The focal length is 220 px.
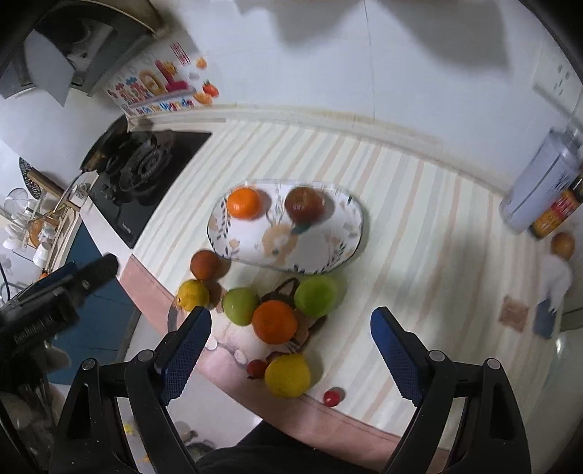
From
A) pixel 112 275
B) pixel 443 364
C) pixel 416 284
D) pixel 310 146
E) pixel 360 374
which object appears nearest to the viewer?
pixel 443 364

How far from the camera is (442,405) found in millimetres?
44

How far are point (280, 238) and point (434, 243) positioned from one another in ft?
0.855

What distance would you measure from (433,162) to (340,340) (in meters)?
0.378

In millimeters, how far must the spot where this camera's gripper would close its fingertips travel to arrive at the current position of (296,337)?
213

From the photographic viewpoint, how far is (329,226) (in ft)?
1.189

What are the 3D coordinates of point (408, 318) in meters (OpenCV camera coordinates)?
(0.173, 0.103, 0.286)

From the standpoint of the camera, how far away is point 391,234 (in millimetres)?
338

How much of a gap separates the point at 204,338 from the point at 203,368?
305 mm

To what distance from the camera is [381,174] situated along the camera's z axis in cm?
38.2

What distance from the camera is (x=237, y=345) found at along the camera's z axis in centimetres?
33.6

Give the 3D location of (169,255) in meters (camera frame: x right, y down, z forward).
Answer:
(-0.264, 0.016, 0.442)

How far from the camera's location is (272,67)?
0.350 metres

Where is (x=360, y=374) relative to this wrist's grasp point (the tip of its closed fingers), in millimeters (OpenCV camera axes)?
(99, 144, 146)

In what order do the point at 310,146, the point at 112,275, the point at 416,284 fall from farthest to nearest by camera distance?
the point at 310,146 → the point at 416,284 → the point at 112,275

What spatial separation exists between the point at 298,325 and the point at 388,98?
41.3 cm

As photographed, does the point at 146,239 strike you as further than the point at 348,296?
Yes

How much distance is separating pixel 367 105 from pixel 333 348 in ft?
1.401

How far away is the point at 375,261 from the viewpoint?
33.0 cm

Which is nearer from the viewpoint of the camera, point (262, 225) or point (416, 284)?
point (416, 284)

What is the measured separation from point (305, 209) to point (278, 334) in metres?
0.180

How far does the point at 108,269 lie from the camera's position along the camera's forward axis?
11.6cm

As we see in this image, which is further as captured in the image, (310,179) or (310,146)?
(310,146)

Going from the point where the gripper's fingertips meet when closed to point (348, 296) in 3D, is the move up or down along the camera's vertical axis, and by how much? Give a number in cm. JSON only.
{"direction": "down", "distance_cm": 3.5}

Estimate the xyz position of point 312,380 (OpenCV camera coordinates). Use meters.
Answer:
(0.032, 0.194, 0.289)

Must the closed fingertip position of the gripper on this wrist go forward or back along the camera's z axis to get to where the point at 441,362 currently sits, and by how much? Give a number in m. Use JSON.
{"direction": "back", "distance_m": 0.067}

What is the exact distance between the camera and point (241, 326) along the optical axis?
1.137 feet
